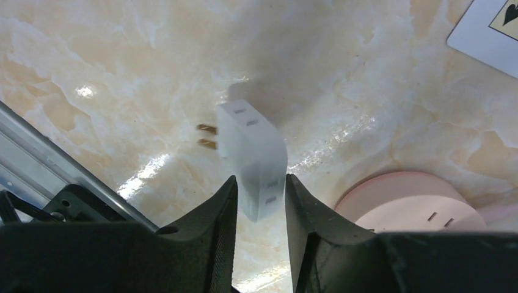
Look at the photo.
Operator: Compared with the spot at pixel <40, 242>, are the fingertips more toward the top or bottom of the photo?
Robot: The fingertips are nearer the top of the photo than the spot at pixel <40, 242>.
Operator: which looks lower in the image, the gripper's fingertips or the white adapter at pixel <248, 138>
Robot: The gripper's fingertips are lower in the image.
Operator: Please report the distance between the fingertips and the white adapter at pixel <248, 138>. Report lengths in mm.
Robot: About 32 mm from the white adapter at pixel <248, 138>.
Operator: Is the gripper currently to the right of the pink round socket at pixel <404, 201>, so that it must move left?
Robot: No.
